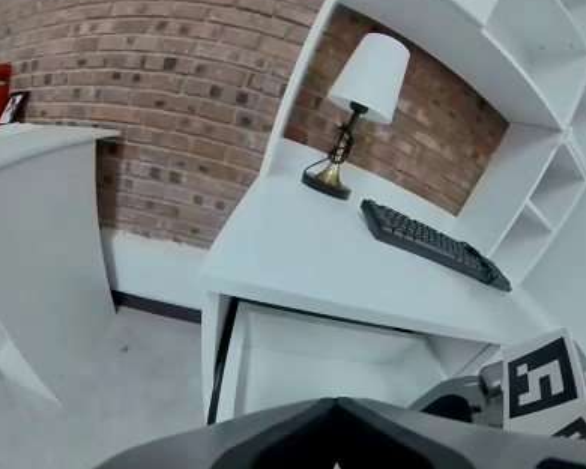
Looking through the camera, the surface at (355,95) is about 18 in away.
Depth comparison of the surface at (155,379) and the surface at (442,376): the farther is the surface at (155,379).
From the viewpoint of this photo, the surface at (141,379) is 27 in away.
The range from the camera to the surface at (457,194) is 32 in.
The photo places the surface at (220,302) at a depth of 8 in.
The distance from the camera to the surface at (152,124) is 28 in.
